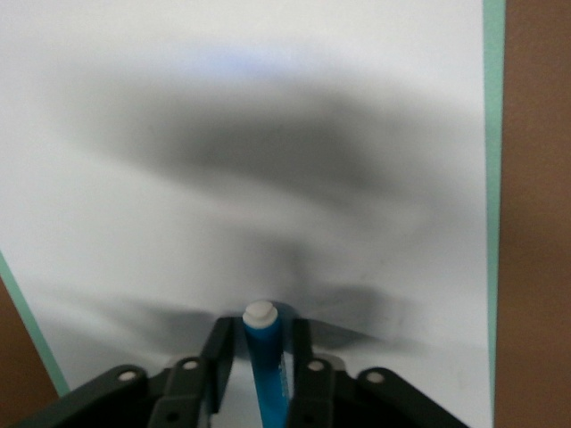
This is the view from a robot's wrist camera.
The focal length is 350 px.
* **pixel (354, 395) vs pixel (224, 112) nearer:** pixel (354, 395)
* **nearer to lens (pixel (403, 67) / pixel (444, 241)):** pixel (403, 67)
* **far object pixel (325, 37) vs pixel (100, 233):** pixel (100, 233)
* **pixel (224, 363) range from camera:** 13.9 cm
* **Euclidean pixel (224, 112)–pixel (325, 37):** 4.6 cm
